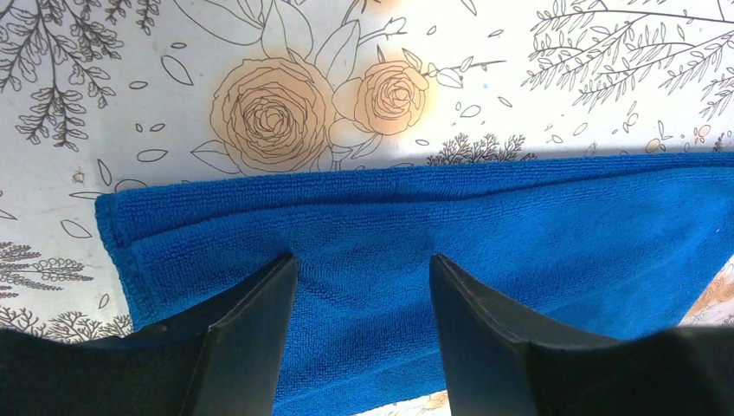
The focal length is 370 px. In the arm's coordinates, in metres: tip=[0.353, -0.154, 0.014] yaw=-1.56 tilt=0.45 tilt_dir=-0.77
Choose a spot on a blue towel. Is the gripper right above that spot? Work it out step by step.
Blue towel: at (592, 236)
Spot straight below the gripper: (361, 258)
Error right in the picture: about 0.126 m
Error up in the picture: about -0.017 m (measured in the arm's xy plane; from this camera angle, the point appears above the landing spot)
Picture right, in the arm's axes = (cos(yaw), sin(yaw)) = (cos(-1.56), sin(-1.56)) = (0.011, -1.000)
Picture up, in the arm's axes = (-sin(yaw), cos(yaw)) = (1.000, 0.011)
Move = error right * picture right + error up * picture up = 0.126 * (0.011, -1.000) + (-0.017) * (1.000, 0.011) = (-0.016, -0.126) m
Target = tip + move = (0.353, -0.154) + (-0.016, -0.126) = (0.337, -0.280) m
Distance to move = sqrt((-0.016)^2 + (-0.126)^2) = 0.127 m
Lined up (within 0.02 m)? 0.127 >= 0.02, so no
